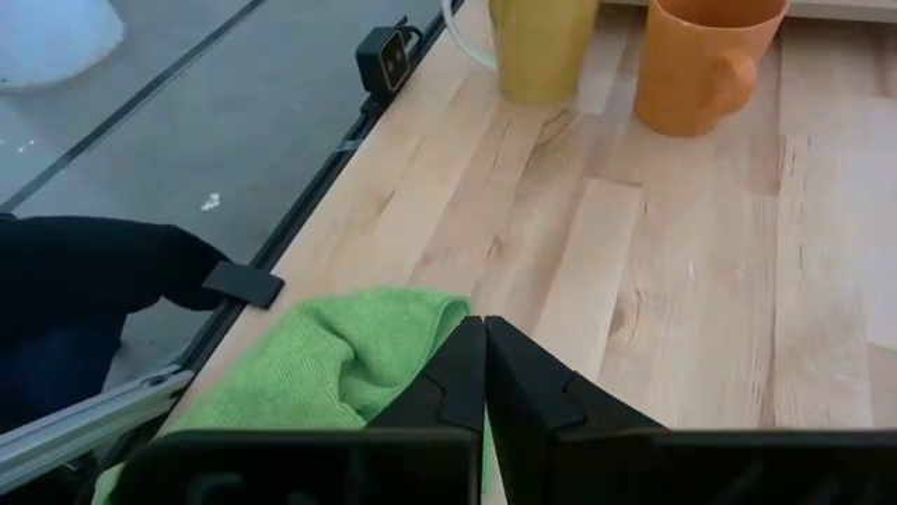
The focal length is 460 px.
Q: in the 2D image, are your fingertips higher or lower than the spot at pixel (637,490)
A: Higher.
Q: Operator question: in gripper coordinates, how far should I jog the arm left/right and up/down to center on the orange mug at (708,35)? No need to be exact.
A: Right: 171 mm / up: 89 mm.
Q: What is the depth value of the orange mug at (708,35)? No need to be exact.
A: 311 mm.
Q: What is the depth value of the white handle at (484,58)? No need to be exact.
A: 418 mm.
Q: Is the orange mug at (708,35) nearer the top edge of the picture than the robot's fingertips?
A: Yes.
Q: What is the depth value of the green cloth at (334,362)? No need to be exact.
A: 250 mm.
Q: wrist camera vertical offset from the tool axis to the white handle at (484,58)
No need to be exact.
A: Up: 80 mm.
